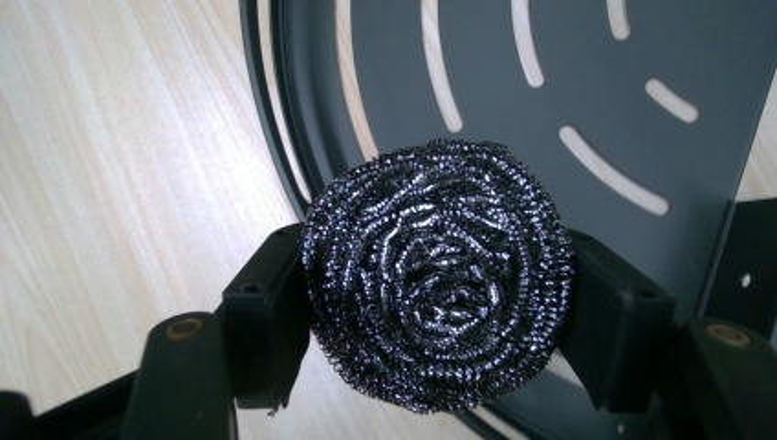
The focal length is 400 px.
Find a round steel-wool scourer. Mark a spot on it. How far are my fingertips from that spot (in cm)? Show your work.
Where the fingertips would meet: at (419, 243), depth ≈ 11.2 cm
Round steel-wool scourer: at (438, 242), depth ≈ 6.3 cm
Ahead = object depth - fingertip depth = 6.3 - 11.2 = -4.9 cm
Right of the fingertips ≈ -0.1 cm
Down from the fingertips ≈ -0.3 cm
Straight-line distance = sqrt(ahead^2 + right^2 + down^2) = sqrt((-4.9)^2 + (-0.1)^2 + (-0.3)^2) = 4.9 cm
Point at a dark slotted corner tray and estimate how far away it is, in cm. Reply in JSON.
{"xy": [700, 44], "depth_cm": 16.7}
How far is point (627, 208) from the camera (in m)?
0.170
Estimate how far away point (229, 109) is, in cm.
19.2
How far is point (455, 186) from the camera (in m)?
0.065
